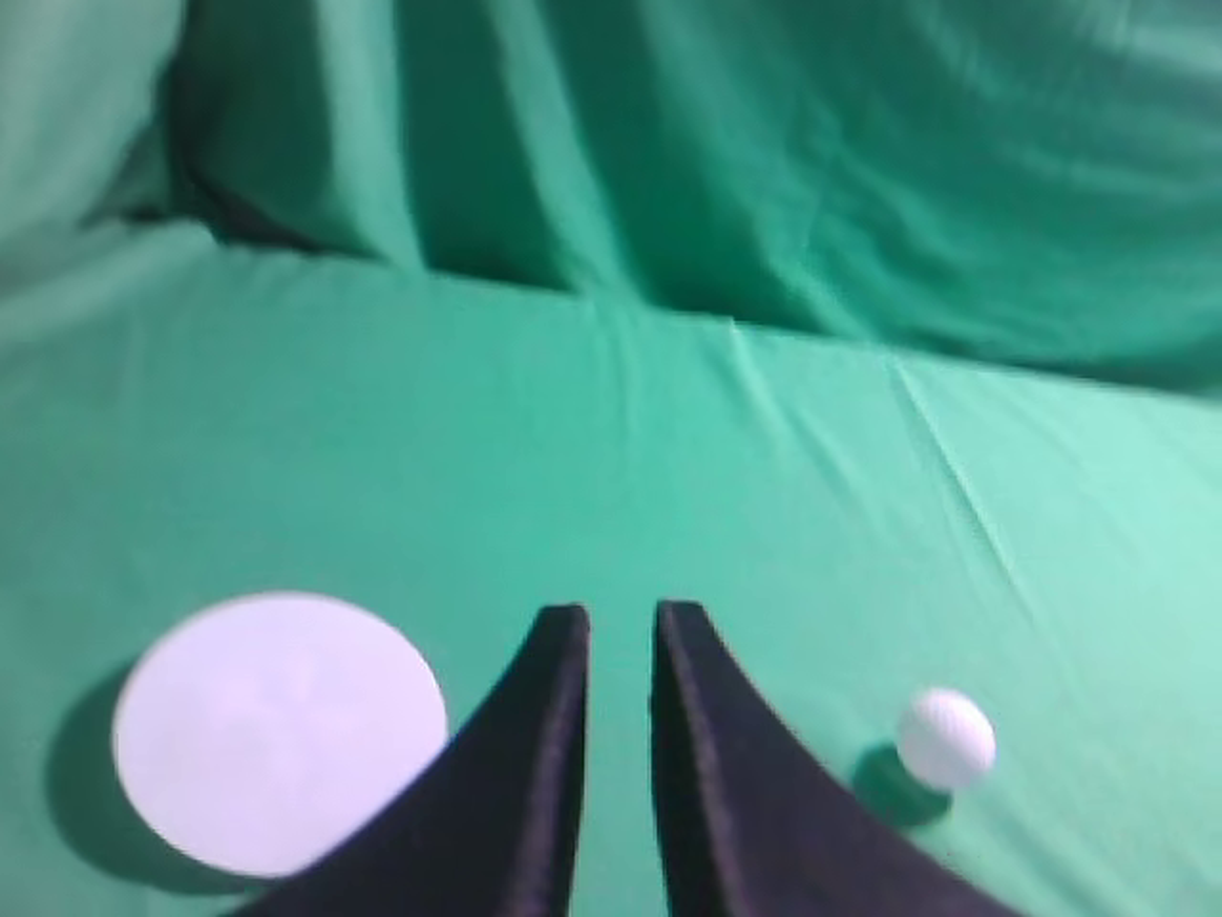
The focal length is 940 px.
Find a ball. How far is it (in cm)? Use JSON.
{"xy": [948, 736], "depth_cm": 38.4}
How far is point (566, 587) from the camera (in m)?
0.45
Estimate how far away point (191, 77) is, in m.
0.61
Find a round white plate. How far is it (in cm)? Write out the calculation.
Location: (277, 728)
Edges: (149, 824), (388, 625)
Span in pixels = √((388 − 149)² + (824 − 625)²) = 311 px
Physical span ≈ 11.4 cm
Distance from the camera = focal length × physical span / span in pixels = 940 × 11.4 / 311 = 34.5 cm
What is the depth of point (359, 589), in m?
0.42
